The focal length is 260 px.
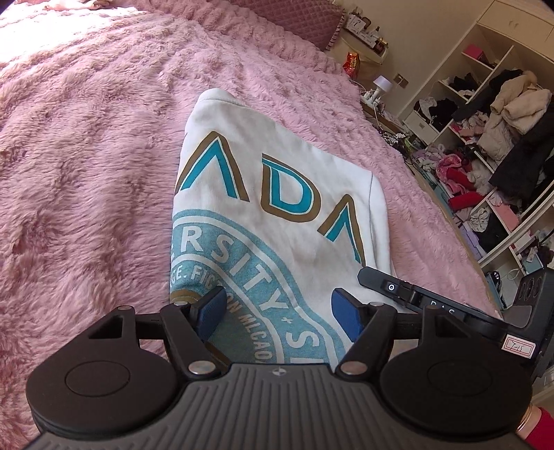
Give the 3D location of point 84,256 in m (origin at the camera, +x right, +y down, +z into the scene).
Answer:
(-0.125, 0.016, 0.132)

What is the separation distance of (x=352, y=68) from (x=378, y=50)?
499mm

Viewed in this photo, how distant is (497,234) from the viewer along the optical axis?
1.431 m

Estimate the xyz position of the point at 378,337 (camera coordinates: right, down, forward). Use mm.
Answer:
(31, 33, 72)

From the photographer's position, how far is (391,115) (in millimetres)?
1427

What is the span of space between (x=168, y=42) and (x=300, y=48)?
94.5 centimetres

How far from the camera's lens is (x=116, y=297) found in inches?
5.15

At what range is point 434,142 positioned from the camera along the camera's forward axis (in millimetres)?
2081

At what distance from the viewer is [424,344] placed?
6.2 centimetres

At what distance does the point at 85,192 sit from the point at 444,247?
59.0 centimetres

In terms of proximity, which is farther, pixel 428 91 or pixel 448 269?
pixel 428 91

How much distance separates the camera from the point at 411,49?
5.833ft

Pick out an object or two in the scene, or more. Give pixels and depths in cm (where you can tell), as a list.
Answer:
- fluffy pink blanket (87, 156): 17.5 cm
- folded sweatshirt (277, 208)

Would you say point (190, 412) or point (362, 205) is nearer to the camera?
point (190, 412)

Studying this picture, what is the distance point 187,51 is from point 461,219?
2.090 meters

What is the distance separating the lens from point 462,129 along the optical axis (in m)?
1.793

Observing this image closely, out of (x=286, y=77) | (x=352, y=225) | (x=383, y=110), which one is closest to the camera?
(x=352, y=225)

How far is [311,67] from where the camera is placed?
1186mm
